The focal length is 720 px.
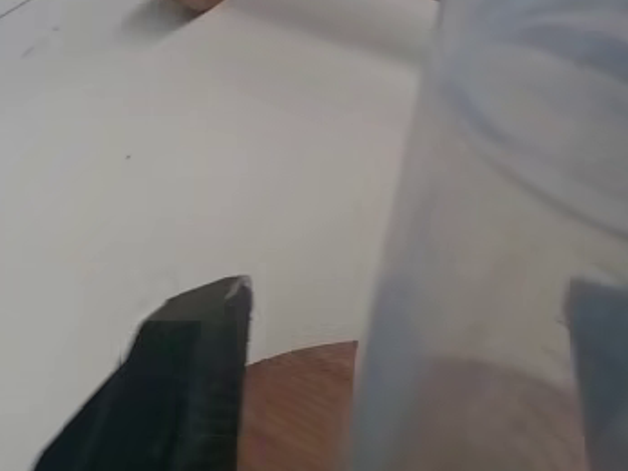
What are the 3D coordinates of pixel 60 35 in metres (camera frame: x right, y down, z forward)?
(-0.087, -0.069, 0.250)

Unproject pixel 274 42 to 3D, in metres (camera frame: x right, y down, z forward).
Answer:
(-0.014, -0.068, 0.255)

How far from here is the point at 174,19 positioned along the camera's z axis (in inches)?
10.32

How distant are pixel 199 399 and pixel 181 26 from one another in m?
0.212

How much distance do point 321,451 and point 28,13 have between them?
204 mm

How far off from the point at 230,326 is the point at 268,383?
5.9 cm

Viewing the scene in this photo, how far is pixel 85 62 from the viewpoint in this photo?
0.240 meters

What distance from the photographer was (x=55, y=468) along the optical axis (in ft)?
0.216

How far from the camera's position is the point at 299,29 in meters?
0.262

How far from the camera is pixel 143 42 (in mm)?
250

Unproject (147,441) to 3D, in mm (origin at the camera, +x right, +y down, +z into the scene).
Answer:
(-15, 18, 65)

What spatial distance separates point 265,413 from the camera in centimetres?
13.5

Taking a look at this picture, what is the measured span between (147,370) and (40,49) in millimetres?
201

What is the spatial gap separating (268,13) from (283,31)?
0.014m

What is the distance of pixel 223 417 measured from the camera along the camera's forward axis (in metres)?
0.079

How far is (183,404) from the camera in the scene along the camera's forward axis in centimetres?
6.8

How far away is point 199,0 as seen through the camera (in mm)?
259
